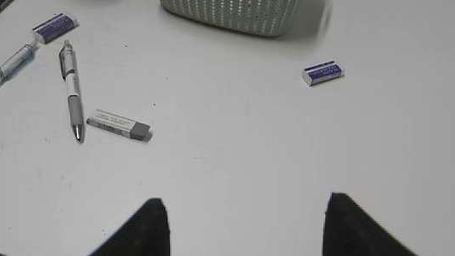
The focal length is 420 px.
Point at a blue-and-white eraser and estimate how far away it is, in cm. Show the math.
Position in the image: (328, 71)
Opposite edges: (303, 78), (340, 67)
Size in the image = sqrt((340 - 303)**2 + (78 - 67)**2) = 39 px
Physical size ~ 4.6 cm
Depth = focal length * physical size / size in the image = 420 * 4.6 / 39 = 49.5 cm
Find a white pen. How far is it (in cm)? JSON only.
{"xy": [67, 61], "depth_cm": 46.0}
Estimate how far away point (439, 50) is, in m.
0.545
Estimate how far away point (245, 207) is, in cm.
37.2
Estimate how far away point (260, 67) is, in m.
0.489
